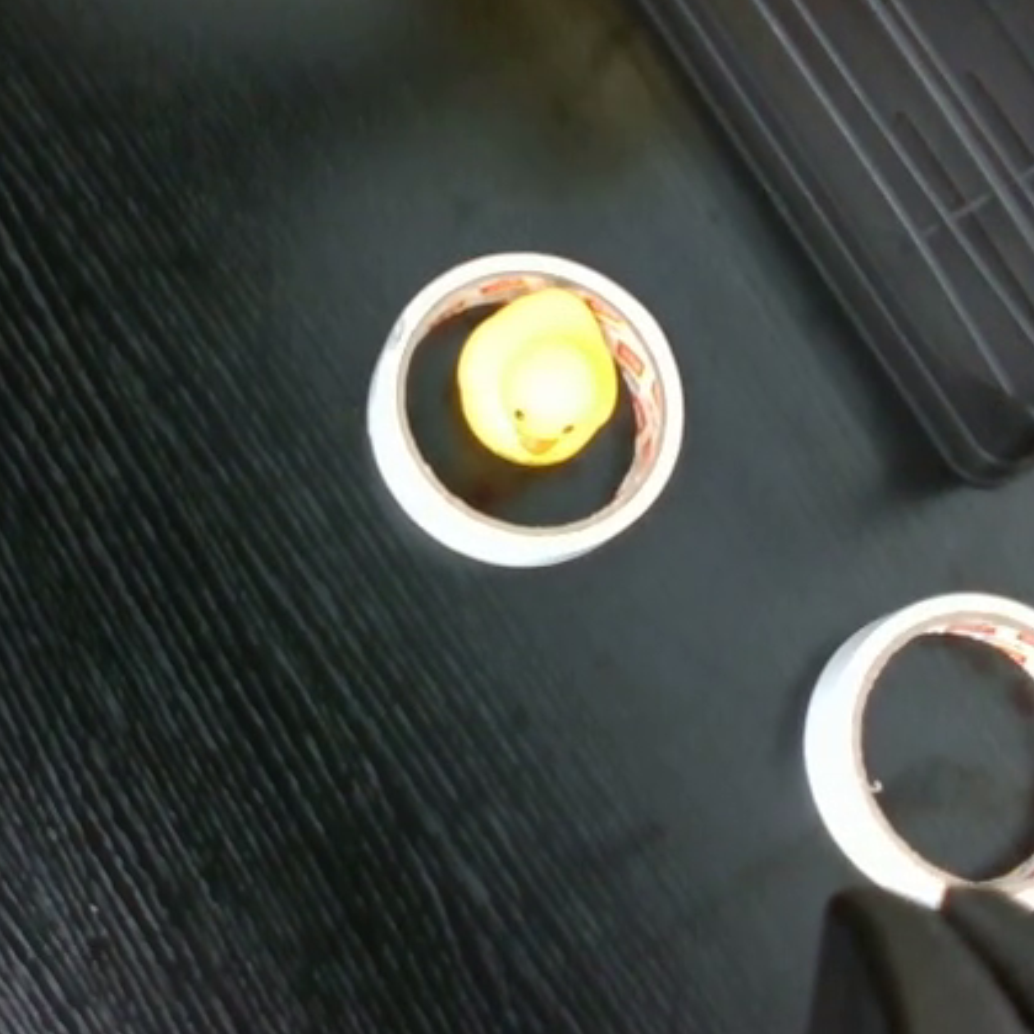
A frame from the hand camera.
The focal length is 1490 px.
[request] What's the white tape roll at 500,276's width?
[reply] About 9.6 centimeters, judging by the image.
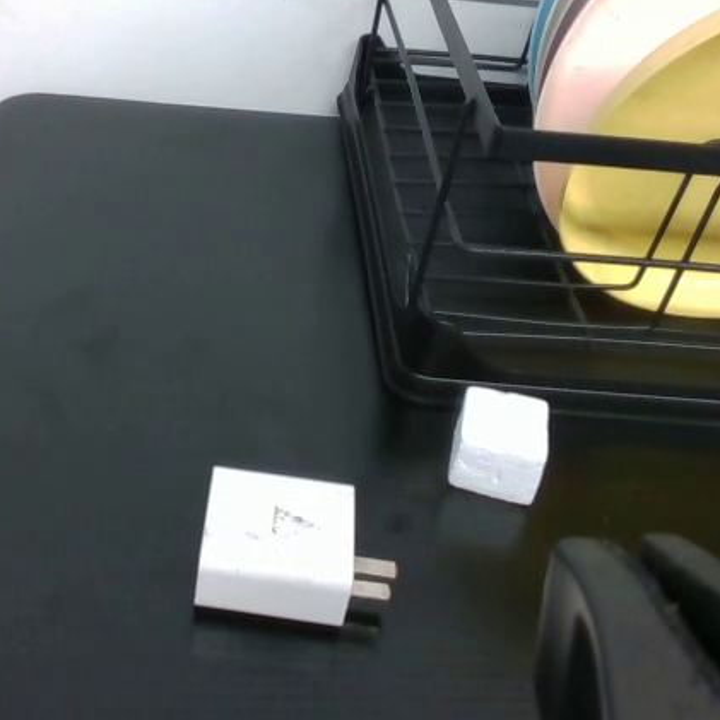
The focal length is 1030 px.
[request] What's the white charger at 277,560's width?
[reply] About 7.0 centimeters, judging by the image.
